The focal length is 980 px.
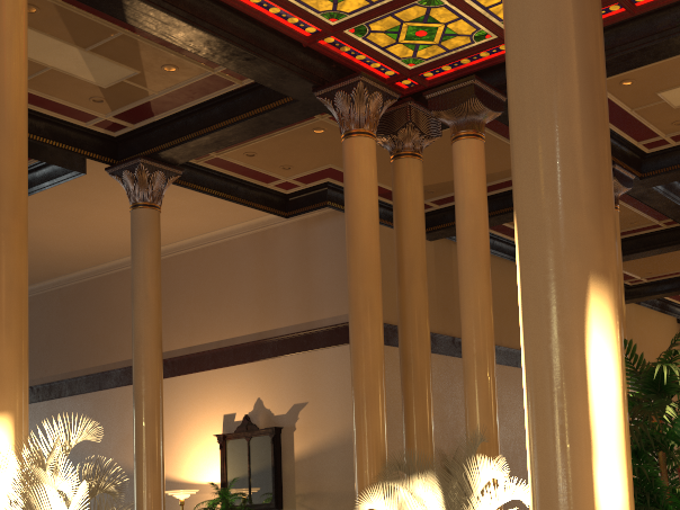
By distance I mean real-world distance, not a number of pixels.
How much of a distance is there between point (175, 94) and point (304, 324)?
4.94 m

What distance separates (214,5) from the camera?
9635 mm

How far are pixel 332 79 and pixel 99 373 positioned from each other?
31.8ft

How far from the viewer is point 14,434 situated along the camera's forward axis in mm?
6819

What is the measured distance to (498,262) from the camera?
712 inches

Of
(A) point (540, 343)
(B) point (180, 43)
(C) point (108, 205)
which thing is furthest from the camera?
(C) point (108, 205)

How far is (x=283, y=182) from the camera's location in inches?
571

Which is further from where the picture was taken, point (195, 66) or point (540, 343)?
point (195, 66)

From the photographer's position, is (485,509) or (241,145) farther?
(241,145)

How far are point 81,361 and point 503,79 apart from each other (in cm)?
1113

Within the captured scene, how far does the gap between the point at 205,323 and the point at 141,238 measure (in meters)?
4.62

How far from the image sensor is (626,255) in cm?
1774

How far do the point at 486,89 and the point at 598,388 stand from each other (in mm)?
7907

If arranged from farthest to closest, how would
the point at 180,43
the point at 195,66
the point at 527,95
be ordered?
the point at 195,66 → the point at 180,43 → the point at 527,95

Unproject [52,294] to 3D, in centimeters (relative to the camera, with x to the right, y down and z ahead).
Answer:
(-545, 83, 1995)

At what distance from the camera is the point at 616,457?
9.95ft

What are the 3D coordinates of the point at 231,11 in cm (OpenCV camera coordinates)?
(-99, -221, 977)

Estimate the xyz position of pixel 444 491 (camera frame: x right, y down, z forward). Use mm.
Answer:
(1074, 2386, 9708)

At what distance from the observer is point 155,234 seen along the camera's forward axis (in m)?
12.6

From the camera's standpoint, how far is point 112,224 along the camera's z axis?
54.6 ft

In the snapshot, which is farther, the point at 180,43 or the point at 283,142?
the point at 283,142

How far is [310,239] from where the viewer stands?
51.6ft

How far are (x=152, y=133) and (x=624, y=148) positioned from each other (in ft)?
19.9
